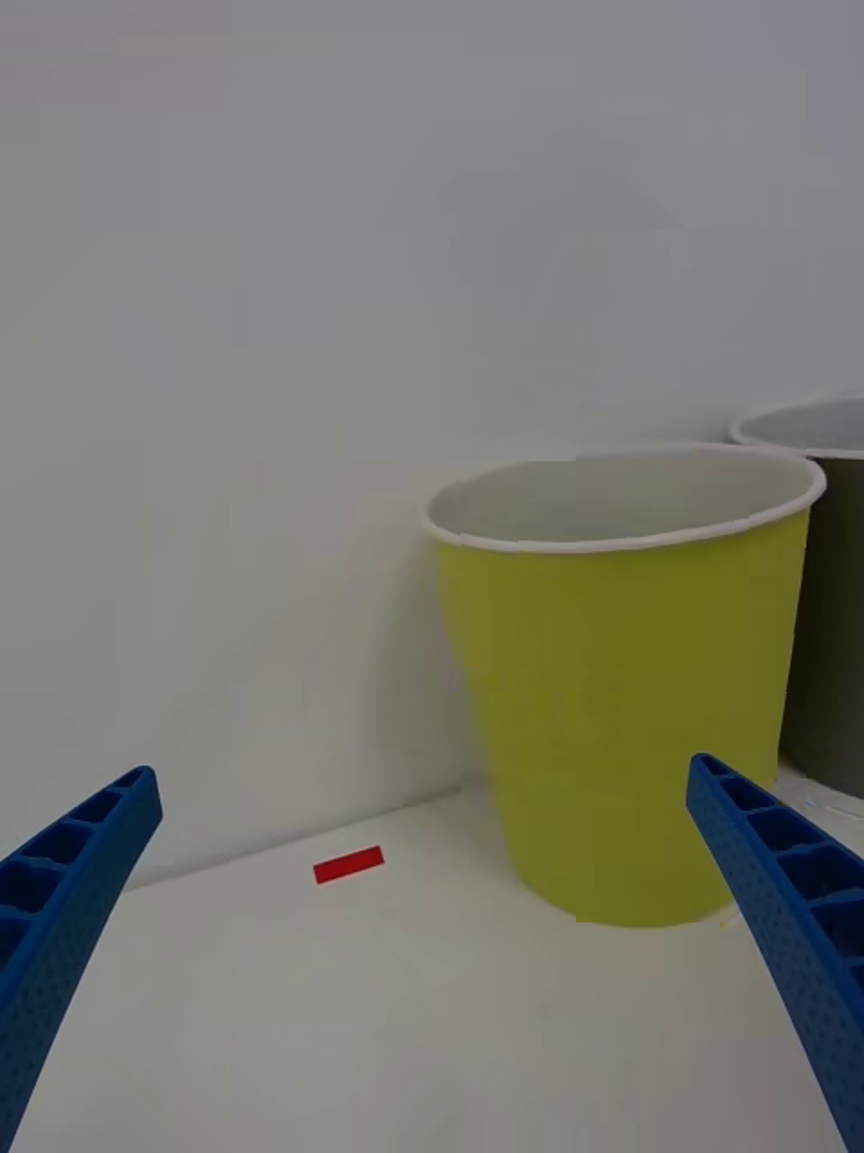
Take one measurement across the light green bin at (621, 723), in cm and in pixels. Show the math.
Actual span ≈ 28.5 cm
Edge pixels: (621, 454), (665, 926)
Span in pixels = √((665 - 621)² + (926 - 454)²) = 474 px
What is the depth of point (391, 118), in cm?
39.2
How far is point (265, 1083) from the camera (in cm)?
33.5
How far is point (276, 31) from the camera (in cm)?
36.5
